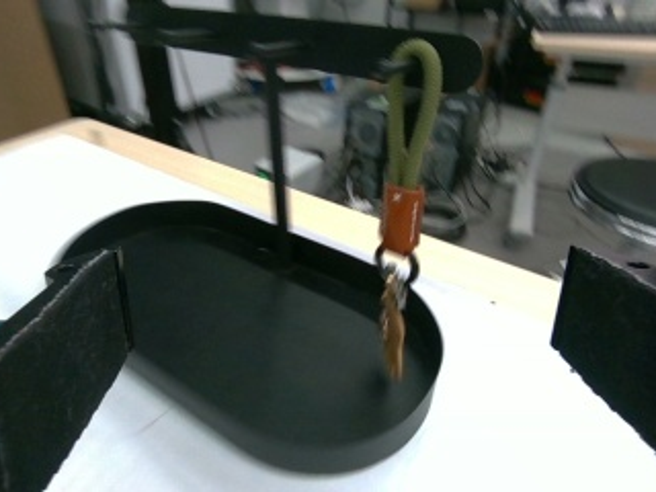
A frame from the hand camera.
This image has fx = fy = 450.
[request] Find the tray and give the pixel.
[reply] 341,452
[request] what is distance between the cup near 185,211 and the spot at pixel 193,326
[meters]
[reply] I can't spot any cup.
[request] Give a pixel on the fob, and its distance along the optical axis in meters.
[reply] 402,216, 0.23 m
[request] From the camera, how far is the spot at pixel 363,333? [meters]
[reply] 0.31 m.
